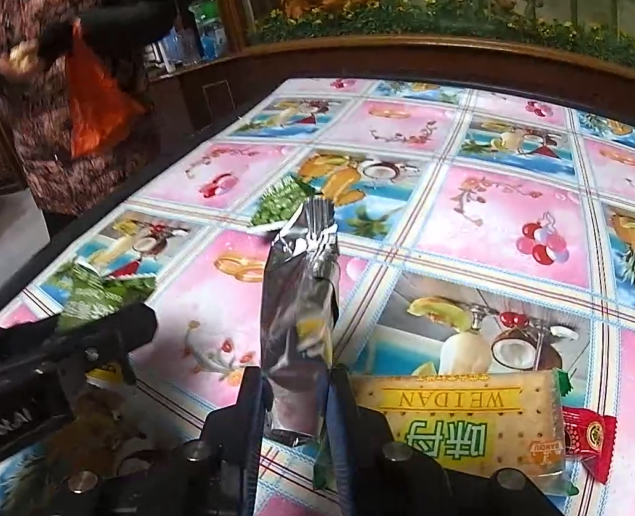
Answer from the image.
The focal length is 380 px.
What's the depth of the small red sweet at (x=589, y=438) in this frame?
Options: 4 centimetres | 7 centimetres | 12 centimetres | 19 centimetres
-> 12 centimetres
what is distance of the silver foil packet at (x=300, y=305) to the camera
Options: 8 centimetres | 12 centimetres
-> 12 centimetres
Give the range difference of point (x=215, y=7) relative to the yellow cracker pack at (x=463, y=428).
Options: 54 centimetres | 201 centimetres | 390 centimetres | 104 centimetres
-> 104 centimetres
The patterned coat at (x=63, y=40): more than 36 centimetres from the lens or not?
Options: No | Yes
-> Yes
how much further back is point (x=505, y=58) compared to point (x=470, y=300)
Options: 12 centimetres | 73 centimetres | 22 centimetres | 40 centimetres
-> 73 centimetres
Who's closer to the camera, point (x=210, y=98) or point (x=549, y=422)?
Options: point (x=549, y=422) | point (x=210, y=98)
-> point (x=549, y=422)
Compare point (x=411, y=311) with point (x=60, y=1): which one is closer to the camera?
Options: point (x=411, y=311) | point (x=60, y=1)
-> point (x=411, y=311)
